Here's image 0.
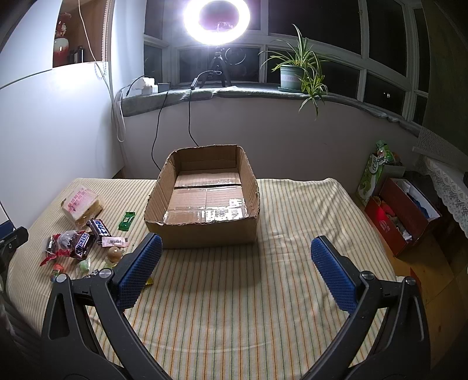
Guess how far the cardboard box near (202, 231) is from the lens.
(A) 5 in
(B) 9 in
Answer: (B) 9 in
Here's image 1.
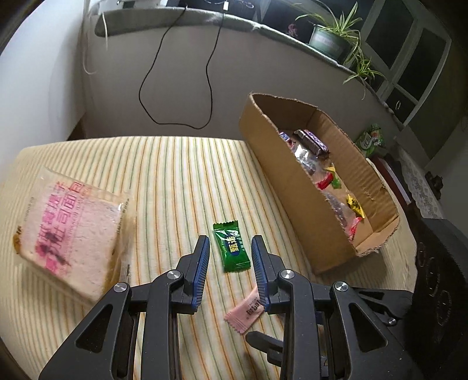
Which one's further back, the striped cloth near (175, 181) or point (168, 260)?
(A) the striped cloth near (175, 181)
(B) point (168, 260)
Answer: (A) the striped cloth near (175, 181)
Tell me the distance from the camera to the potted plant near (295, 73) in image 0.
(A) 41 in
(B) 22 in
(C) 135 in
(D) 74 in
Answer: (B) 22 in
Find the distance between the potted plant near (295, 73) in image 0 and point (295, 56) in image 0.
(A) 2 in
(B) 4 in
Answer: (B) 4 in
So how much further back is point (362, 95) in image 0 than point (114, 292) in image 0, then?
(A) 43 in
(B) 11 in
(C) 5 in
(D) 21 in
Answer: (A) 43 in
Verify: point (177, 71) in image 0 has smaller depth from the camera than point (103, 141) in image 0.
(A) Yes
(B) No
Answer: (B) No
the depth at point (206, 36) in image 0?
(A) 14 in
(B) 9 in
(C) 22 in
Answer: (C) 22 in
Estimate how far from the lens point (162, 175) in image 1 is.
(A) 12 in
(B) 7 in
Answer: (B) 7 in
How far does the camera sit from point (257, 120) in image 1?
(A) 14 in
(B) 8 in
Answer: (B) 8 in
